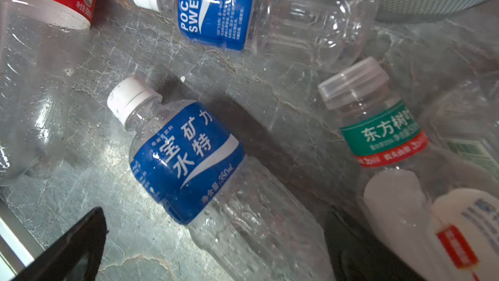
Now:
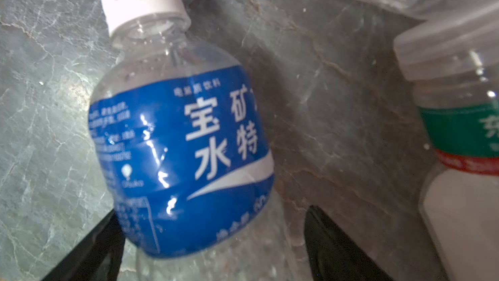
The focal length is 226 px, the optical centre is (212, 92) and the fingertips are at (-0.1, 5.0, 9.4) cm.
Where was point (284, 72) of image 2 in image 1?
[255, 110]
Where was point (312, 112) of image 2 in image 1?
[276, 136]
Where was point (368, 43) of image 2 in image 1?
[309, 88]
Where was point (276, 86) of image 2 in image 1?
[250, 119]
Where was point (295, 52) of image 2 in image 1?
[261, 96]
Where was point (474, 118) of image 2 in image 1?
[359, 130]
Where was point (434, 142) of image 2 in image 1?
[351, 149]
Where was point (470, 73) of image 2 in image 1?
[355, 102]
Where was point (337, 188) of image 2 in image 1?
[299, 190]
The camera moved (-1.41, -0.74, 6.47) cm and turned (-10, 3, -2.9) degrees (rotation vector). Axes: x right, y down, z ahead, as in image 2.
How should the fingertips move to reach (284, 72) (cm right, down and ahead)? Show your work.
In image 1: (255, 110)
Lens distortion: small
With the camera's turn undone = (255, 110) rotated by (10, -3, 2.9) degrees = (243, 72)
Disparity in x = 243 - 284 = -41 px
Pixels from centre = 243 - 212 = 31 px
Depth = (focal length · move right - pixels from centre · move ahead) / disparity = (226 · (-1.41) - 31 · 6.47) / (-41) = (-318.66 - 200.57) / (-41) = -519.23 / (-41) = 12.7 cm
Right of the camera = (x - centre x) · depth / focal length = (284 - 212) · 12.7 / 226 = 4.0 cm
Down from the camera = (y - centre y) · depth / focal length = (72 - 92) · 12.7 / 226 = -1.1 cm
From the fingertips = (right, down, depth) - fingertips = (4.0, -1.1, 12.7) - (-0.1, 5.0, 9.4) = (4.1, -6.1, 3.3) cm
Between the fingers? no
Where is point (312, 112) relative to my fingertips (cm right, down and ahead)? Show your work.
In image 1: (276, 136)
Lens distortion: small
With the camera's turn undone = (276, 136) rotated by (10, -3, 2.9) degrees = (261, 98)
Disparity in x = 261 - 312 = -51 px
Pixels from centre = 261 - 212 = 49 px
Depth = (focal length · move right - pixels from centre · move ahead) / disparity = (226 · (-1.41) - 49 · 6.47) / (-51) = (-318.66 - 317.03) / (-51) = -635.69 / (-51) = 12.5 cm
Right of the camera = (x - centre x) · depth / focal length = (312 - 212) · 12.5 / 226 = 5.5 cm
Down from the camera = (y - centre y) · depth / focal length = (112 - 92) · 12.5 / 226 = 1.1 cm
From the fingertips = (right, down, depth) - fingertips = (5.5, 1.1, 12.5) - (-0.1, 5.0, 9.4) = (5.6, -3.9, 3.1) cm
Between the fingers? no
